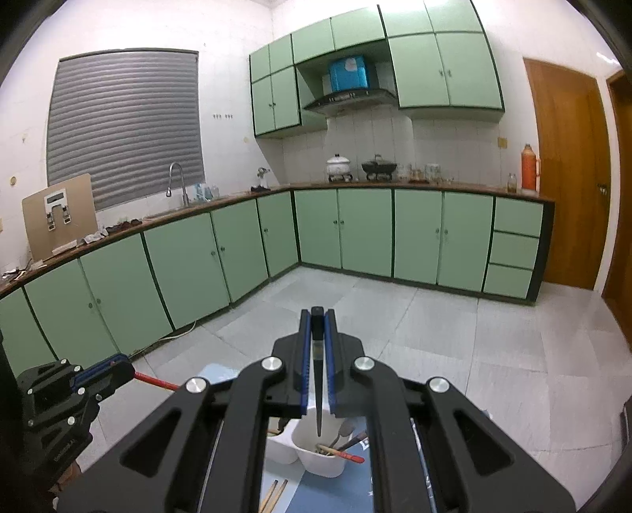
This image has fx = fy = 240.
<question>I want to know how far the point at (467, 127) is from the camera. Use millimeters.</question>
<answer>1546 millimeters.</answer>
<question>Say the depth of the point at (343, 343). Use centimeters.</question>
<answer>9.6 centimeters.</answer>
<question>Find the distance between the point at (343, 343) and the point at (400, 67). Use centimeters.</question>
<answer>198.2 centimeters.</answer>
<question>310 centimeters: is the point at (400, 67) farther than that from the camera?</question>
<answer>No.</answer>
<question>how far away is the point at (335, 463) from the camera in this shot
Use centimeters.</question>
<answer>22.9 centimeters.</answer>
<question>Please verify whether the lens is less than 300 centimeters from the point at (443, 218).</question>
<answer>Yes.</answer>
